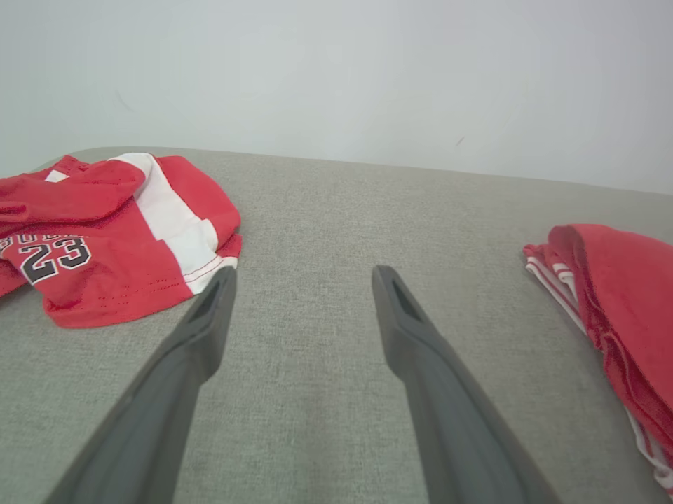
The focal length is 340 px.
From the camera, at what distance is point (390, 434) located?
17.3 cm

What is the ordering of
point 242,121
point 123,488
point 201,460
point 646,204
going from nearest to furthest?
1. point 123,488
2. point 201,460
3. point 646,204
4. point 242,121

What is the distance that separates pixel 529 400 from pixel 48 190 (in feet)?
1.18

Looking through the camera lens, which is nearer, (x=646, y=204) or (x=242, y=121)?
(x=646, y=204)

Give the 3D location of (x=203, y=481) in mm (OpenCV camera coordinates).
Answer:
(-60, 105, 144)

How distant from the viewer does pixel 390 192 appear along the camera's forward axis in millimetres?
373

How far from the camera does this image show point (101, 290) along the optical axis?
19.4 centimetres

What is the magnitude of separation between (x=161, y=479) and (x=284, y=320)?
15.5 centimetres

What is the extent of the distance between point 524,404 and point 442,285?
0.09 m

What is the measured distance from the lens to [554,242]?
10.69 inches

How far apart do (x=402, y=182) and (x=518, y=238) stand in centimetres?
13.6

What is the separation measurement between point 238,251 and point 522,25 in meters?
0.57

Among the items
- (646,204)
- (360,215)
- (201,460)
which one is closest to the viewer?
(201,460)

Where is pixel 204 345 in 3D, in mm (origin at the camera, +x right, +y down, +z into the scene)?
(-32, 23, 79)

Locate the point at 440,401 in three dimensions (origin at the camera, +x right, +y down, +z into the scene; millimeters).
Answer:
(21, 31, 70)

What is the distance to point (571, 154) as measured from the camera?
664 millimetres

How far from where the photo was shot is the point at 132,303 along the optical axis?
0.20 meters

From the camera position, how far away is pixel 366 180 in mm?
397

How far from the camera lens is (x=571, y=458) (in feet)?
0.59

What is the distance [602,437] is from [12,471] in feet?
0.98

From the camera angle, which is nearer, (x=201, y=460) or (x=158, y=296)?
(x=201, y=460)

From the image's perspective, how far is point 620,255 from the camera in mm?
240

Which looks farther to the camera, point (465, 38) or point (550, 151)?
point (550, 151)
